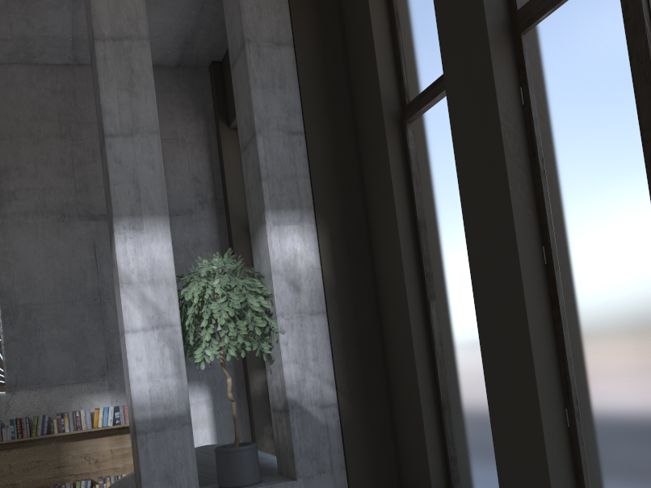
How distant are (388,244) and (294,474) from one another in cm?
190

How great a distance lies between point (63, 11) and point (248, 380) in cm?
451

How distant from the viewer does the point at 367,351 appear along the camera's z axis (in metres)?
5.58

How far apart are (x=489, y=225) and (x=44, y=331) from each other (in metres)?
5.69

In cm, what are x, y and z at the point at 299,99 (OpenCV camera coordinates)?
(-21, -114, 581)

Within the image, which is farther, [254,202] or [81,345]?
[81,345]

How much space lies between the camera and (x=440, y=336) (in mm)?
5193

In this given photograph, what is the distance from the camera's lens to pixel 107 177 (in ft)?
17.2

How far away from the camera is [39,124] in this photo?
8.39 meters

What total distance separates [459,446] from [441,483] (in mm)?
308

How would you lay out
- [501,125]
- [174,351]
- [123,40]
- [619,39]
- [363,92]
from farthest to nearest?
[363,92] → [123,40] → [174,351] → [501,125] → [619,39]

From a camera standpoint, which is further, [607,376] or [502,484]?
[502,484]

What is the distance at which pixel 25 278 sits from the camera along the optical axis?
798 cm

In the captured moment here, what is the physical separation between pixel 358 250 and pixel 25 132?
4.76 meters

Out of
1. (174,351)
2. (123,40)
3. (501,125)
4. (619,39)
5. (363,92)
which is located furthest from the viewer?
(363,92)

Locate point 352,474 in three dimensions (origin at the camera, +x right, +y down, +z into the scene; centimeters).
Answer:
(21, 178, 534)

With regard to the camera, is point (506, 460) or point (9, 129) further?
point (9, 129)

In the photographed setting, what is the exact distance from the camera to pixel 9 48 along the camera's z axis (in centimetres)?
809

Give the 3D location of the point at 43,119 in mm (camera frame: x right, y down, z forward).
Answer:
(-3325, -1460, 8422)

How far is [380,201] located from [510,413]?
2075 mm

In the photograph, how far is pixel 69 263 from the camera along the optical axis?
818cm

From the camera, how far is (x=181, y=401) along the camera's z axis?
16.4ft

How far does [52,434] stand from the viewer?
24.4 feet
